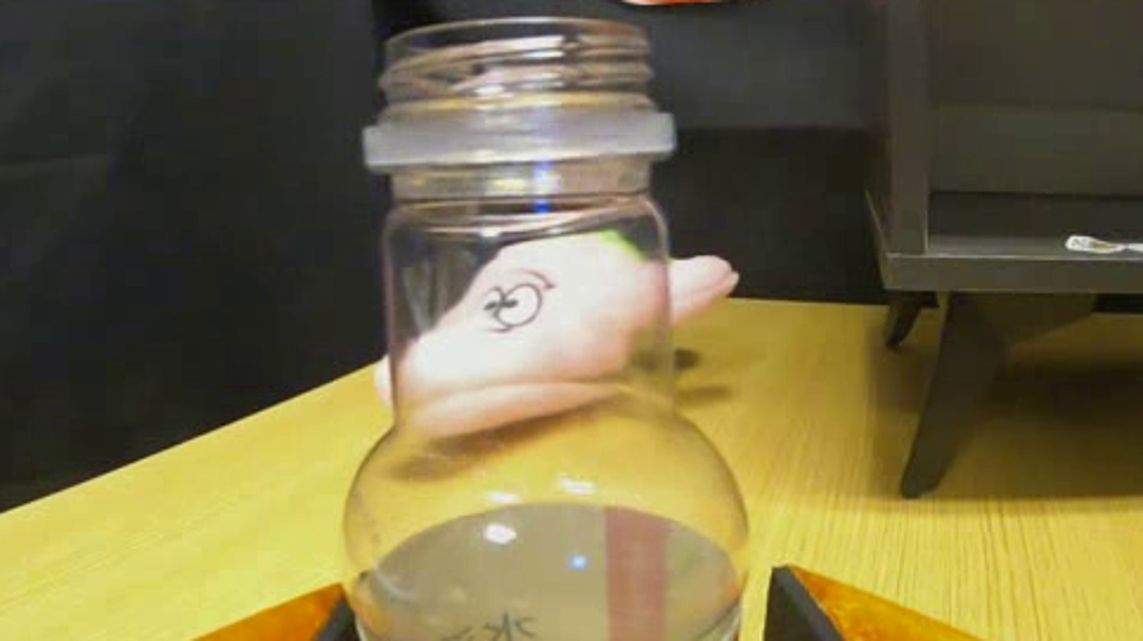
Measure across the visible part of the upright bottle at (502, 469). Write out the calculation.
Actual span ≈ 5.6 cm
Endpoints: (358, 469), (727, 469)
Span in pixels = 727 − 358 = 369 px
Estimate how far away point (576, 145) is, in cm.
9.3
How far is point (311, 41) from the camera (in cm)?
77.0
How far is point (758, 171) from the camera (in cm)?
69.3
